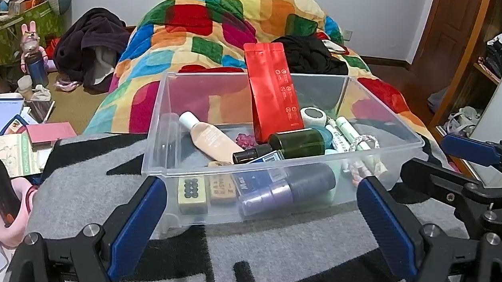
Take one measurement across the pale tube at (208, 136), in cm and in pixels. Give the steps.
Physical size ≈ 3.2 cm
Opposite edges: (199, 149), (216, 127)
Size in the image = √((216 − 199)² + (149 − 127)²) = 28 px
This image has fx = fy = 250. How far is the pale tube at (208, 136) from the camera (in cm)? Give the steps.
Distance from the camera = focal length × physical size ÷ size in the image = 250 × 3.2 ÷ 28 = 28.6 cm
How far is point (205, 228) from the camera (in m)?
0.187
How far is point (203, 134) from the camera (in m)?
0.275
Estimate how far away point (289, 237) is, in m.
0.190
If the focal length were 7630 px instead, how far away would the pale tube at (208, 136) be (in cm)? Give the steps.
Distance from the camera = focal length × physical size ÷ size in the image = 7630 × 3.2 ÷ 28 = 872.0 cm
